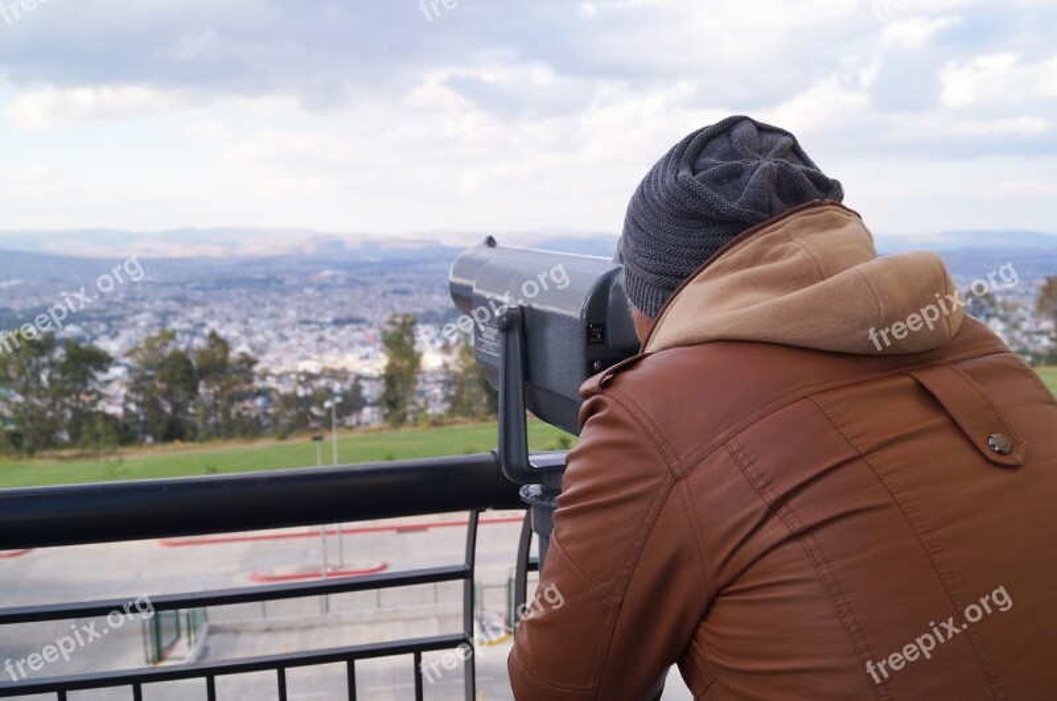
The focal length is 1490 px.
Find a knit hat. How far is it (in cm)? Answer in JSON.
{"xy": [712, 201], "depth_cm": 159.9}
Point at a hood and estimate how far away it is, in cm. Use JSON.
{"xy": [814, 292], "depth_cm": 148.1}
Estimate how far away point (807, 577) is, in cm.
143.8
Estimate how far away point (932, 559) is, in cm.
142.8
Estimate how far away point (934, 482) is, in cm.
145.4
